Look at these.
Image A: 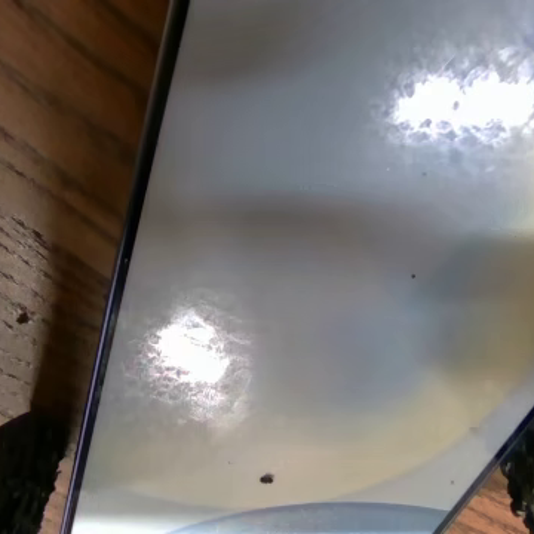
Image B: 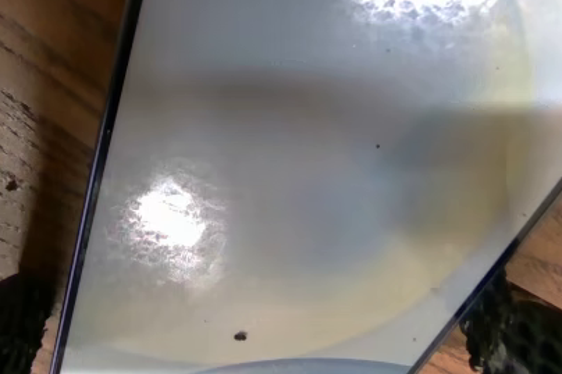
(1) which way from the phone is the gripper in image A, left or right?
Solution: Left.
